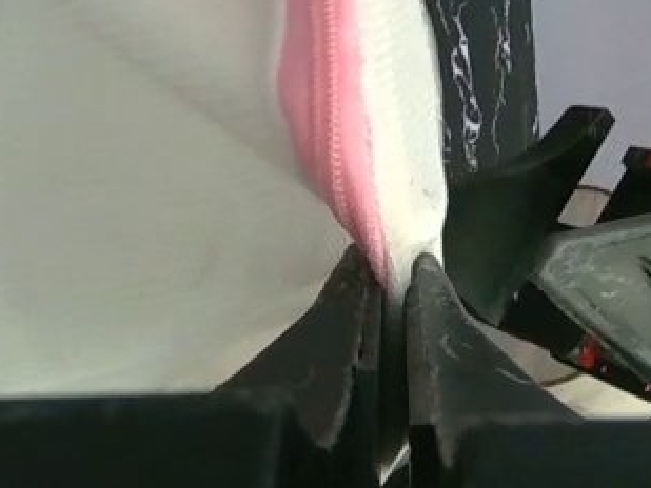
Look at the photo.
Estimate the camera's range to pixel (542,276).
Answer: That's 20.4 centimeters.
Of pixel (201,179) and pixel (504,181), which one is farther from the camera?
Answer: Pixel (504,181) is the more distant one.
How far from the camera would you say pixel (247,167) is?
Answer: Approximately 17.1 centimeters.
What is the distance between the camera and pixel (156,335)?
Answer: About 18.1 centimeters from the camera.
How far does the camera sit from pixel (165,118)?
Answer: Roughly 17.6 centimeters from the viewpoint.
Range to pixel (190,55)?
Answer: That's 16.7 centimeters.
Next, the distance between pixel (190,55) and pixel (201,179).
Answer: Somewhere around 2.6 centimeters.
